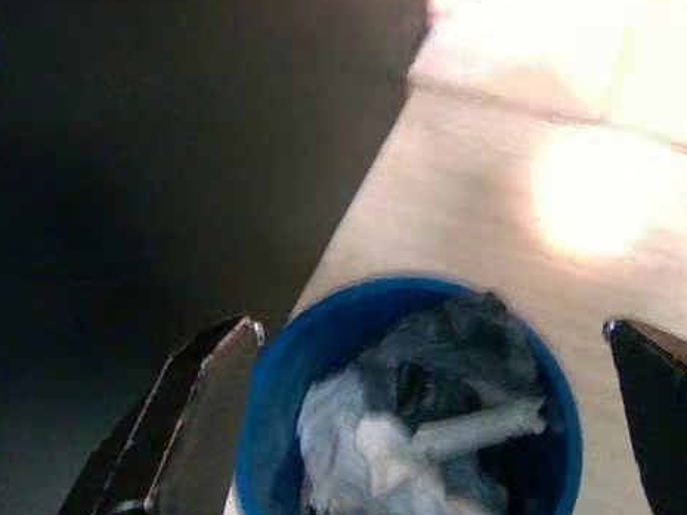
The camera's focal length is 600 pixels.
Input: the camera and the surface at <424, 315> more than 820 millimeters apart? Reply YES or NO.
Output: NO
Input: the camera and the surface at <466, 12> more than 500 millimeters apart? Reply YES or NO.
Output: YES
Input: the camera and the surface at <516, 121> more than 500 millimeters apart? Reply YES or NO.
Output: YES
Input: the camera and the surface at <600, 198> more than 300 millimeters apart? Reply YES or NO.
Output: YES
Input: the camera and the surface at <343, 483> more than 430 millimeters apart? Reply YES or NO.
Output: YES
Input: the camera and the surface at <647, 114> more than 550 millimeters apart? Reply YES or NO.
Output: YES
